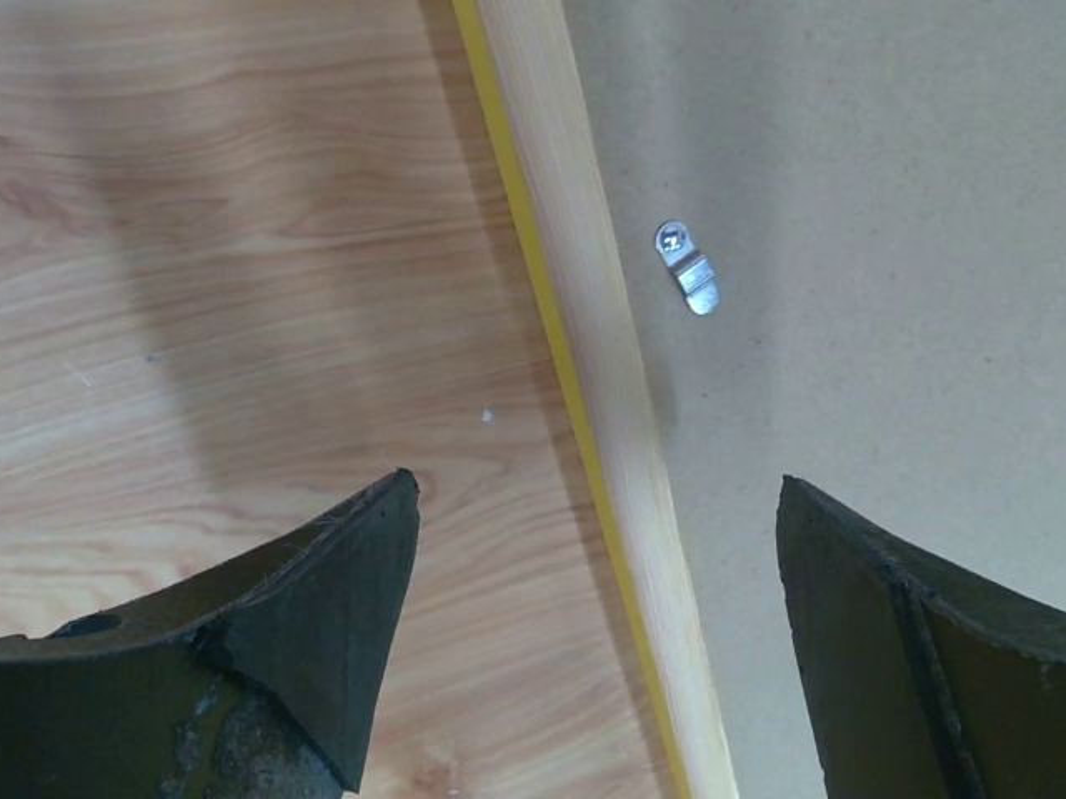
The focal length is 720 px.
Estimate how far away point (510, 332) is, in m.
0.163
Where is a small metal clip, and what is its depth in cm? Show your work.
Pixel: (688, 265)
Edges: (664, 223), (713, 310)
Size in the image = sqrt((713 - 664)^2 + (310 - 223)^2) = 100 px
True size: about 2.4 cm
Depth = focal length * true size / size in the image = 720 * 2.4 / 100 = 17.3 cm
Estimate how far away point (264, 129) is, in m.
0.132
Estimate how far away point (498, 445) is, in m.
0.173
